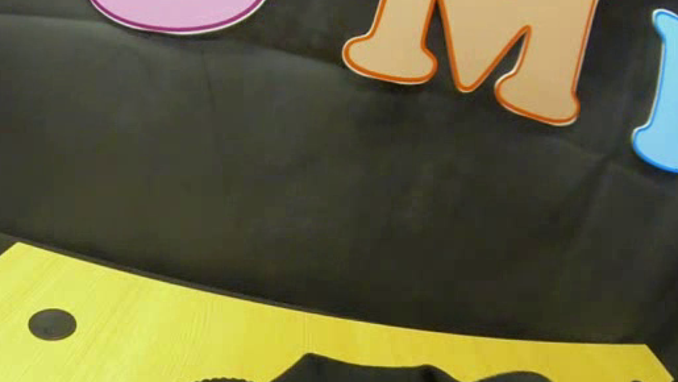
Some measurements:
The 3D distance between the surface at (41, 282) and the surface at (236, 190) comes to 27.4 cm.
From the viewpoint of this photo, the surface at (615, 167) is 55.1 cm away.
Of the two, the surface at (41, 282) and the surface at (500, 166), the one nearest the camera is the surface at (41, 282).
